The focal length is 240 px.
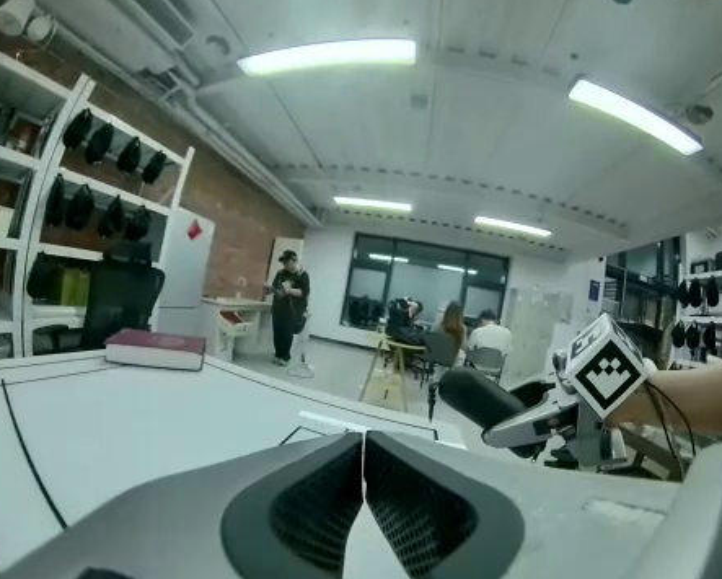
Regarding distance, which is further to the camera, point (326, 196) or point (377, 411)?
point (326, 196)

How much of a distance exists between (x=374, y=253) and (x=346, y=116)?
2.599 m

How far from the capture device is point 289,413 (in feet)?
1.310

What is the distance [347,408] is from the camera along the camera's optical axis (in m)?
0.459

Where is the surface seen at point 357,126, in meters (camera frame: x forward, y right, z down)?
(2.461, -0.040, -1.802)

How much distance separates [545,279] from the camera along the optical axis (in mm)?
4229

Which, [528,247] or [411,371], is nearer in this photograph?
[411,371]

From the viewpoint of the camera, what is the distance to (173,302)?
182.8 centimetres

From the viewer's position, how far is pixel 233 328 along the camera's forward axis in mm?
2494

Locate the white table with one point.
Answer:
(90, 415)

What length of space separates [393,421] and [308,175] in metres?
3.804

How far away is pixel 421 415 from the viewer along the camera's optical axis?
87.40 inches

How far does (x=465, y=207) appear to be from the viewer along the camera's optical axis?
372.6 cm

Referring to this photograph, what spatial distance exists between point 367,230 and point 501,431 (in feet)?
15.303

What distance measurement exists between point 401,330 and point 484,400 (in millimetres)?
1917

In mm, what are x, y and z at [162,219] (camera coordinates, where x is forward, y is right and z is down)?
(1604, -1554, -569)

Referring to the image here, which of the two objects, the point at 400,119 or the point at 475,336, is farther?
the point at 475,336

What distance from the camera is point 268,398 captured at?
43.7 centimetres
